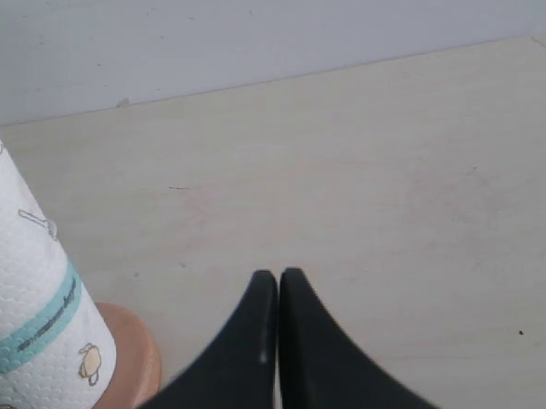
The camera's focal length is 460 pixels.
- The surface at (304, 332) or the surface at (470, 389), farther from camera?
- The surface at (470, 389)
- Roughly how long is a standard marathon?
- About 42 kilometres
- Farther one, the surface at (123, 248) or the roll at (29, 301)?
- The surface at (123, 248)
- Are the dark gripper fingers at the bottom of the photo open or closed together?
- The dark gripper fingers look almost fully closed together.
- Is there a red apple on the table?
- No, there is no red apple on the table.
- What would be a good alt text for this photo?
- A robot gripper over a mostly bare pale tabletop, with a patterned paper towel roll on a brown base at the left.
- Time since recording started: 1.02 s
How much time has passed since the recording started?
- 1.02 seconds have passed since the recording started.
